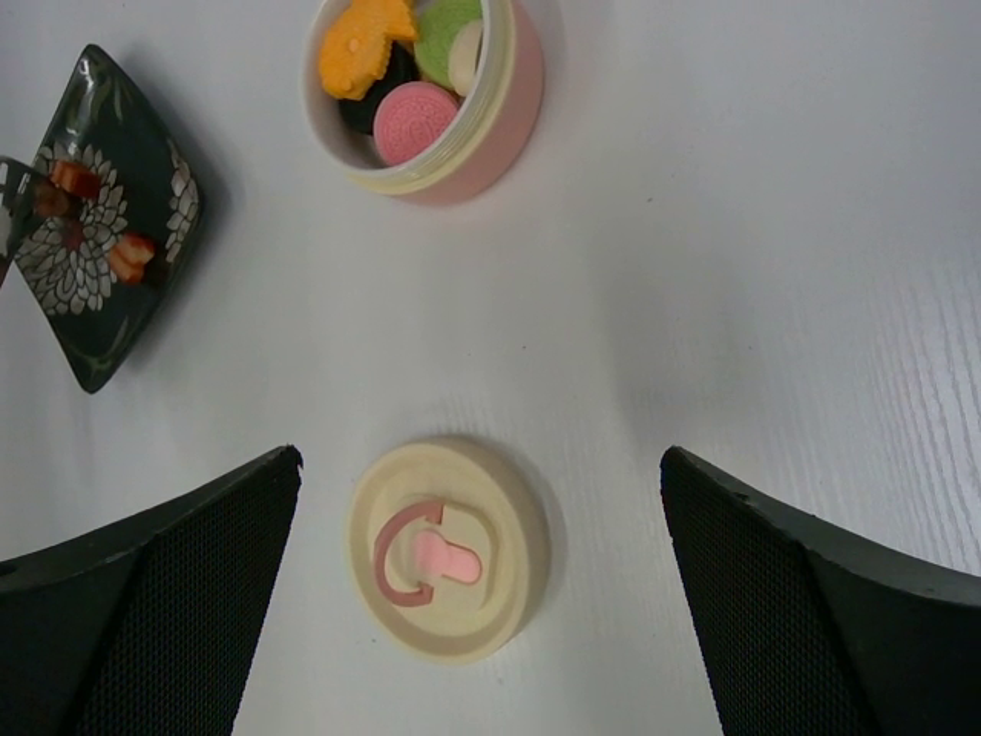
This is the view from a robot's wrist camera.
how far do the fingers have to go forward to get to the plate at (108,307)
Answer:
25.2 centimeters
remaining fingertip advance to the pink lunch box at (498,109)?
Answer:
17.6 centimeters
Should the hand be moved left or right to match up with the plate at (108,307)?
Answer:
left
